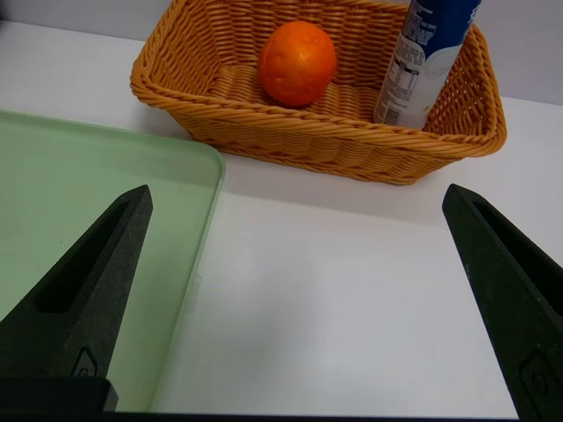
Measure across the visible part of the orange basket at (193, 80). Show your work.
Actual size ≈ 29.0 cm
Edges: (138, 56), (502, 110)
Size in pixels = sqrt((502 - 138)^2 + (110 - 56)^2) = 368 px
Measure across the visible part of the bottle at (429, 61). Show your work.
Actual size ≈ 4.6 cm
Edges: (394, 49), (450, 69)
Size in pixels = sqrt((450 - 394)^2 + (69 - 49)^2) = 59 px
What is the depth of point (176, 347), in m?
0.27
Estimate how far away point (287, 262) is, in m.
0.31
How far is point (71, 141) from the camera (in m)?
0.36
